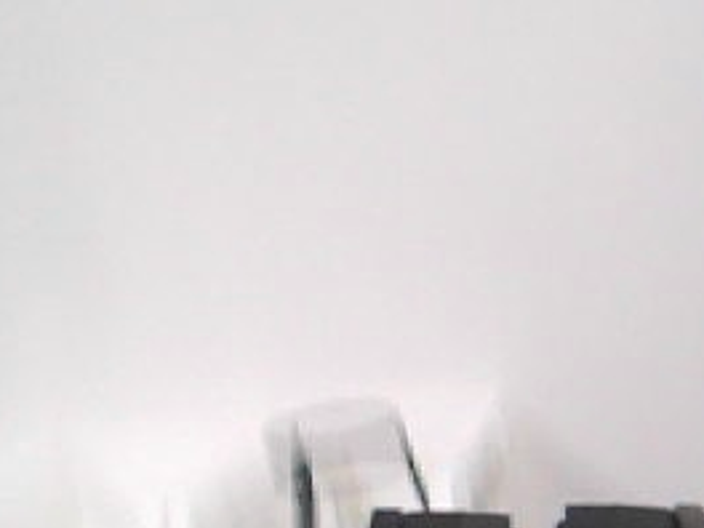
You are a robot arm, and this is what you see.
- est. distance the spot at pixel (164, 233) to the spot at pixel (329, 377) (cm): 14.7
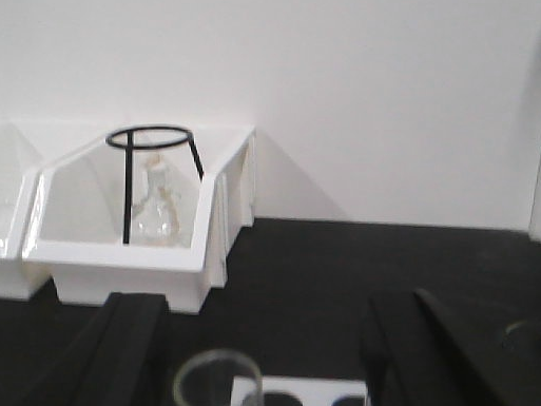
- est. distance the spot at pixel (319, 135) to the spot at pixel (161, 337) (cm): 50.8
